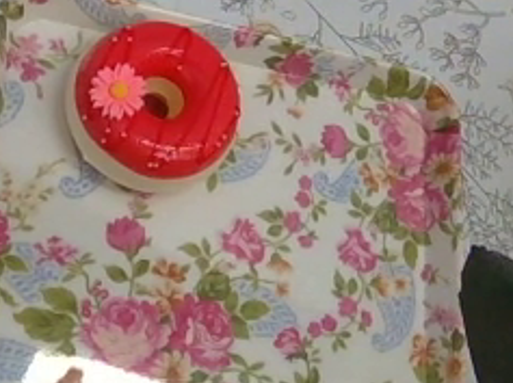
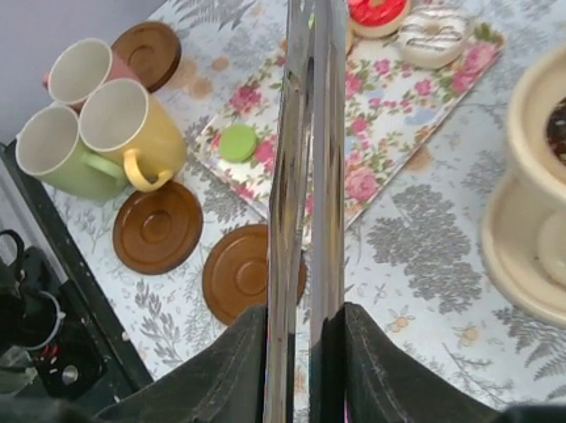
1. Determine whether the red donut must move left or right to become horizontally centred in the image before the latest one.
right
